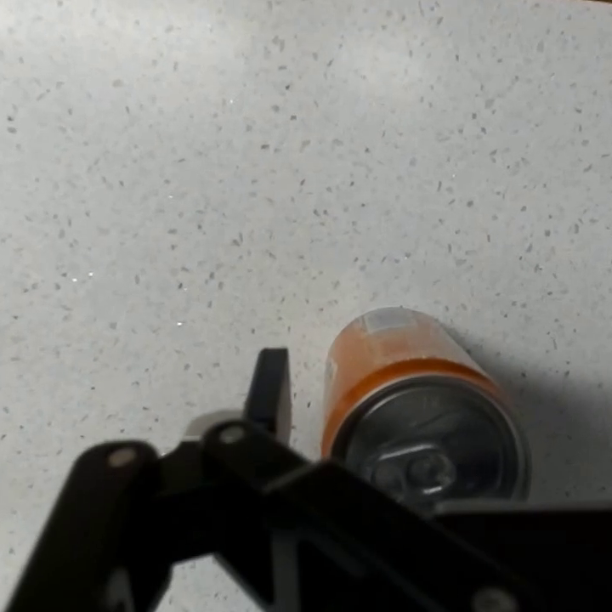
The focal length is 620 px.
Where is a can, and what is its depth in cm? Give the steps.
Location: (420, 426)
Edges: (324, 404), (512, 415)
Apparent size = √((512 − 324)² + (415 − 404)²) = 188 px
True size ≈ 5.1 cm
Depth = focal length × true size / apparent size = 620 × 5.1 / 188 = 16.8 cm
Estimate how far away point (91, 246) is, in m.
0.257
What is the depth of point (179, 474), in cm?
11.4
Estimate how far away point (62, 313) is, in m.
0.260
